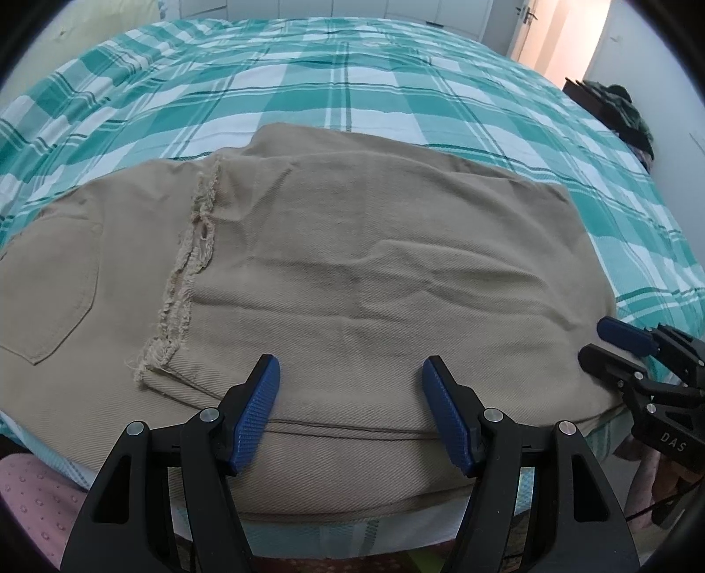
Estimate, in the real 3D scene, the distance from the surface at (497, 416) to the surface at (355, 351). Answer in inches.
2.6
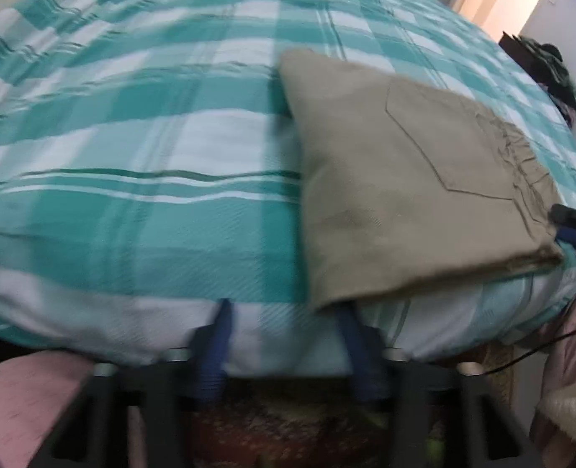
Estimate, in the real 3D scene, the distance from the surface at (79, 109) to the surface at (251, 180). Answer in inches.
9.7
